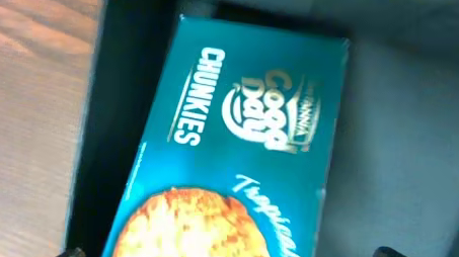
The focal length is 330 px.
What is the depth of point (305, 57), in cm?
14.6
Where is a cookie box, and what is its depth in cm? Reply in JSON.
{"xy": [227, 195], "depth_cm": 13.0}
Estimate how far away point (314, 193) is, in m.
0.129
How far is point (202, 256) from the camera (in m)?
0.124
